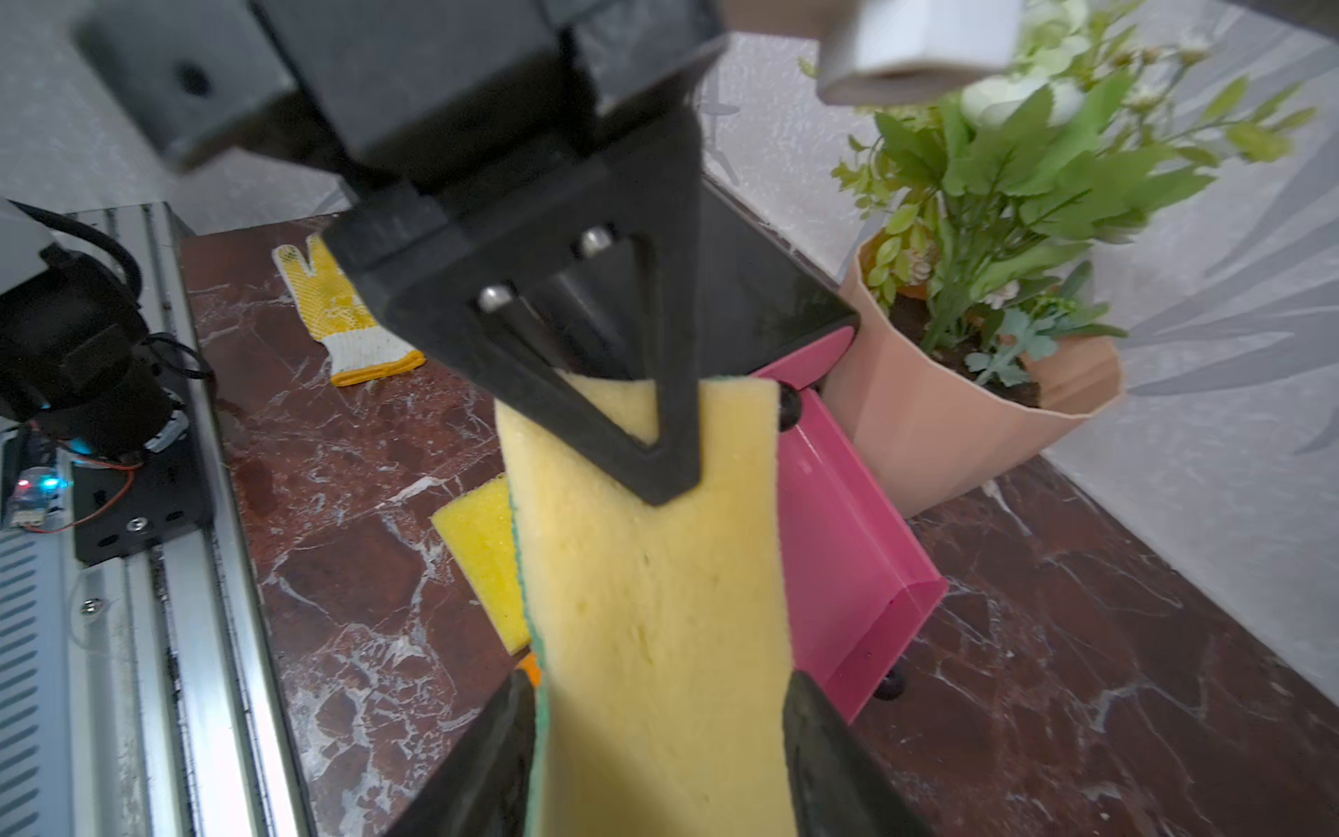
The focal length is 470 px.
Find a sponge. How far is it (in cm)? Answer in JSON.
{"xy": [653, 579], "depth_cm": 11.2}
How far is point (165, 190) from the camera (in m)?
0.526
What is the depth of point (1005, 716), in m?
0.362
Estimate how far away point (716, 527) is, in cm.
12.1
